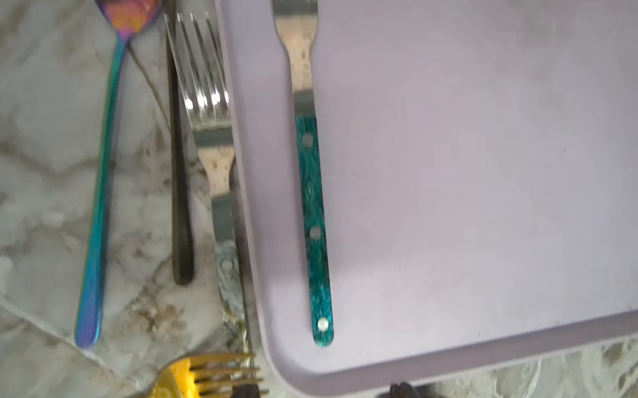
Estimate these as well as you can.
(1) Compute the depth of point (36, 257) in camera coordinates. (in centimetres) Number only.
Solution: 16.7
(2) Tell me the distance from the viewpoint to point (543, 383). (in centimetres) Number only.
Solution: 18.1
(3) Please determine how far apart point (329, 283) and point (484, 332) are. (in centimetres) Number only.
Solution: 9.6
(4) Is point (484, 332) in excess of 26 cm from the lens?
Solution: nope
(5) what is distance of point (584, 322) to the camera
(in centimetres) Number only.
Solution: 18.4
